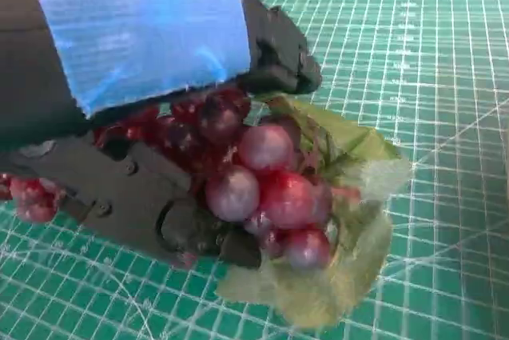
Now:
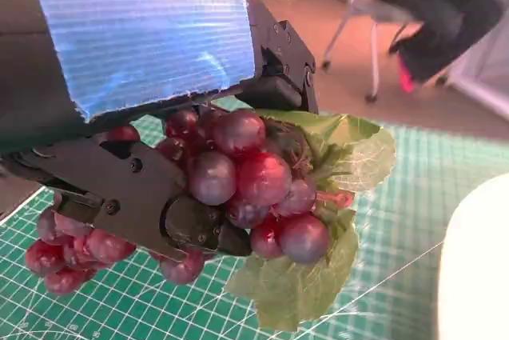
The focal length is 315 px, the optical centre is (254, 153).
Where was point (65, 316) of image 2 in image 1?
[49, 233]
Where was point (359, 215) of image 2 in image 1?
[384, 86]
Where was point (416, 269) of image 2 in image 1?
[464, 133]
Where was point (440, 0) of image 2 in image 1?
out of view
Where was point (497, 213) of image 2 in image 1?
out of view
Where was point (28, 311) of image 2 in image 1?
[10, 235]
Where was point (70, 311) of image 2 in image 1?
[54, 229]
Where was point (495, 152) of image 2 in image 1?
out of view
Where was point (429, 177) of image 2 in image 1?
[471, 32]
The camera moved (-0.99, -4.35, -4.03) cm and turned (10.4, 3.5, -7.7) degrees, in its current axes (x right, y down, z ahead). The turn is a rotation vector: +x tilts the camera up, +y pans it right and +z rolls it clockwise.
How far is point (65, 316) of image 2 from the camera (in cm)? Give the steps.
In image 1: (49, 233)
Lens distortion: small
With the camera's turn undone = (49, 233) rotated by (-10.4, -3.5, 7.7) degrees = (-7, 269)
Shift in x = -7 - 65 = -72 px
Pixels from centre = -7 - 254 = -261 px
Depth = (focal length × move right - pixels from centre × move ahead) / shift = (315 × (-0.99) - (-261) × (-4.03)) / (-72) = (-311.85 - 1051.83) / (-72) = -1363.68 / (-72) = 18.9 cm
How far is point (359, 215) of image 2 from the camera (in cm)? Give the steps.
In image 1: (384, 86)
Lens distortion: small
With the camera's turn undone = (384, 86) rotated by (-10.4, -3.5, 7.7) degrees = (364, 161)
Shift in y = 161 - 215 = -54 px
Pixels from centre = 161 - 153 = 8 px
Depth = (focal length × move down - pixels from centre × move ahead) / shift = (315 × (-4.35) - 8 × (-4.03)) / (-54) = (-1370.25 - (-32.24)) / (-54) = -1338.01 / (-54) = 24.8 cm
